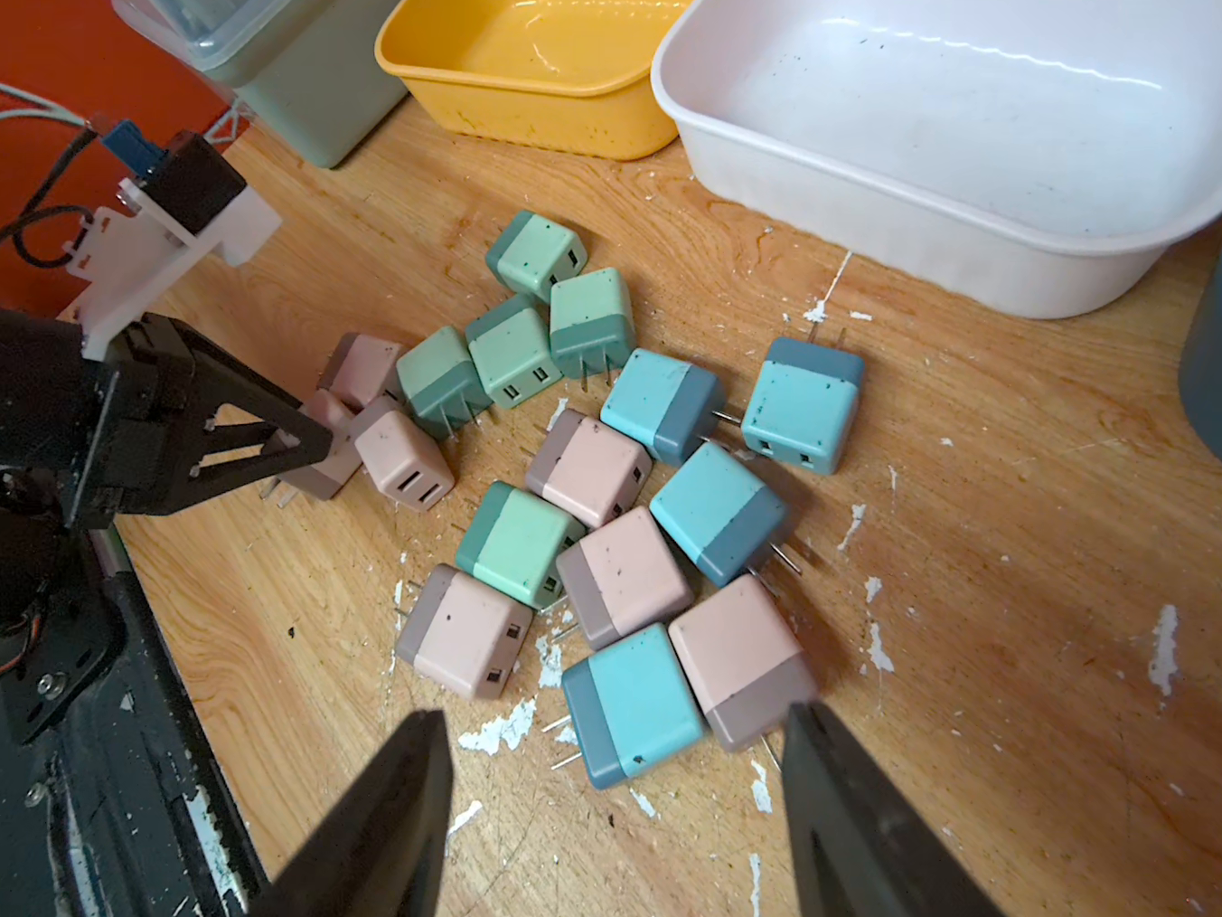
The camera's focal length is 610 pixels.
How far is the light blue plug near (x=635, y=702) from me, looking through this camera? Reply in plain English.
The light blue plug near (x=635, y=702) lies at roughly 9.0 inches from the camera.

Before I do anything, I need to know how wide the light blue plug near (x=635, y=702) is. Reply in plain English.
Side to side, the width of the light blue plug near (x=635, y=702) is about 1.8 inches.

